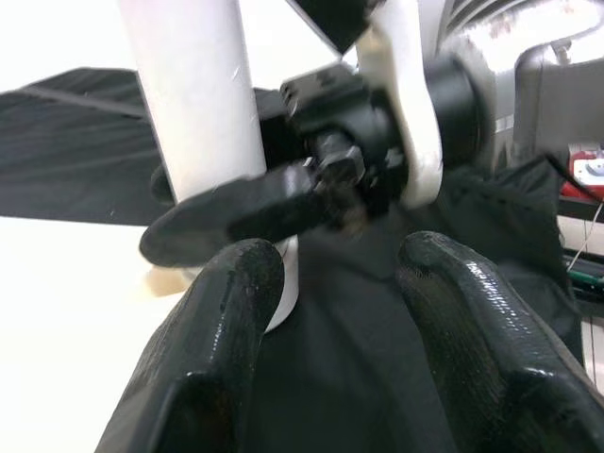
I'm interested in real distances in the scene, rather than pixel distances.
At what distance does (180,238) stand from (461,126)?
10.2cm

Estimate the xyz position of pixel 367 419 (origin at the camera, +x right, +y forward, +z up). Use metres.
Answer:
(0.024, 0.149, -0.075)

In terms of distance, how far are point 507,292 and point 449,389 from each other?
21 millimetres

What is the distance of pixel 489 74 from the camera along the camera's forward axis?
0.12 m

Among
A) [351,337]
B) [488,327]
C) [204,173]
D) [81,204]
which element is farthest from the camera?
[81,204]

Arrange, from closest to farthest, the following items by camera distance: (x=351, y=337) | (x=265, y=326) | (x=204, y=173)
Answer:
(x=265, y=326)
(x=204, y=173)
(x=351, y=337)

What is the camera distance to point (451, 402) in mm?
70

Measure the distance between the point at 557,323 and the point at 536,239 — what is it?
0.07 m

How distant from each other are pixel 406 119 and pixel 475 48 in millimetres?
35

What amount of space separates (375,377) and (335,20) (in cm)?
13.5

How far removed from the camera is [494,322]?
6.0 centimetres

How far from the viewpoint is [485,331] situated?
60mm

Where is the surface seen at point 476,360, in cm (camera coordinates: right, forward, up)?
(2.7, 6.2, -2.1)

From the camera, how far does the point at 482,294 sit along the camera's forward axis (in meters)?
0.06

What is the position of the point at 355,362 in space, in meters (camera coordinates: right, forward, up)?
(0.021, 0.168, -0.059)

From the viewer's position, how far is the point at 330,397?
15.7 centimetres

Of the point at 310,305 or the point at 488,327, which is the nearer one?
the point at 488,327

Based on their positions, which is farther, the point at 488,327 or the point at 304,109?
the point at 304,109

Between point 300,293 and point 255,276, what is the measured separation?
12.6cm

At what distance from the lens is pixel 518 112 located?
131mm

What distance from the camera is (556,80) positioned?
125 millimetres

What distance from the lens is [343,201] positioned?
0.407 ft

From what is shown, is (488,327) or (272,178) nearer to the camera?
(488,327)
